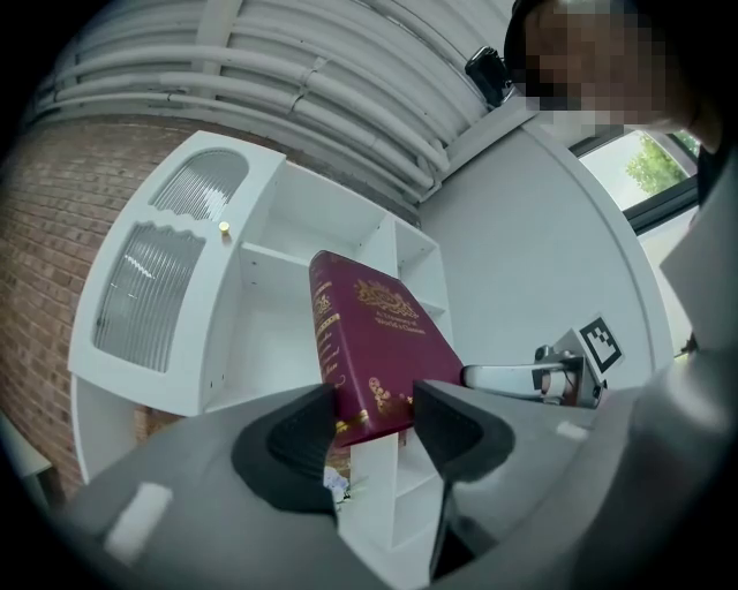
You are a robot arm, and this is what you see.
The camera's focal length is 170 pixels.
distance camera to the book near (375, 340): 139 mm.
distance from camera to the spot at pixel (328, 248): 682 mm.
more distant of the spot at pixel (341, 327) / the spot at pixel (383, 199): The spot at pixel (383, 199).
